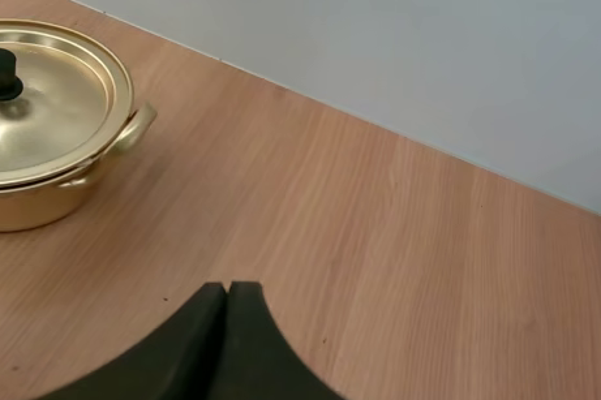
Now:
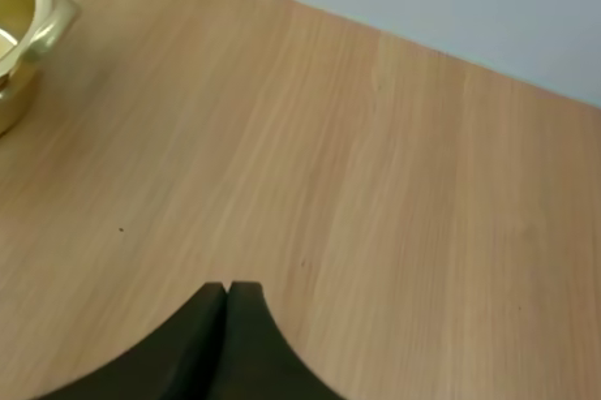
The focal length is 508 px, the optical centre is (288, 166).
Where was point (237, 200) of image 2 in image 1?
[268, 280]
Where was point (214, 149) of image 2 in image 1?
[249, 233]
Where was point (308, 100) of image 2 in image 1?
[332, 194]
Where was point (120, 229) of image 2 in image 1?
[164, 300]
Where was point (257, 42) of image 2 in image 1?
[289, 139]
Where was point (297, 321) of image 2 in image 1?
hidden
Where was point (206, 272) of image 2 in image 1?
hidden
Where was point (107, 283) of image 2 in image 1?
hidden
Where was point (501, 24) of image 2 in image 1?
[506, 135]
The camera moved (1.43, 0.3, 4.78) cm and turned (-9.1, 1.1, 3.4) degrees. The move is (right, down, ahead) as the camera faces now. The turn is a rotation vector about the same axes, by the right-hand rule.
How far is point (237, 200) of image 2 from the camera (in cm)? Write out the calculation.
Same point in image 1: (268, 280)
Lens distortion: small
With the camera's turn undone = (268, 280) rotated by (9.1, -1.1, -3.4) degrees = (263, 199)
Disparity in x = 263 − 237 = 26 px
Pixels from centre = 263 − 288 = -25 px
Depth = (focal length × move right − pixels from centre × move ahead) ÷ disparity = (508 × 1.43 − (-25) × 4.78) ÷ 26 = (726.44 − (-119.5)) ÷ 26 = 845.94 ÷ 26 = 32.5 cm
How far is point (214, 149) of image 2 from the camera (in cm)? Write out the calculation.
Same point in image 1: (249, 233)
Lens distortion: small
With the camera's turn undone = (249, 233) rotated by (9.1, -1.1, -3.4) degrees = (241, 154)
Disparity in x = 241 − 214 = 27 px
Pixels from centre = 241 − 288 = -47 px
Depth = (focal length × move right − pixels from centre × move ahead) ÷ disparity = (508 × 1.43 − (-47) × 4.78) ÷ 27 = (726.44 − (-224.66)) ÷ 27 = 951.1 ÷ 27 = 35.2 cm
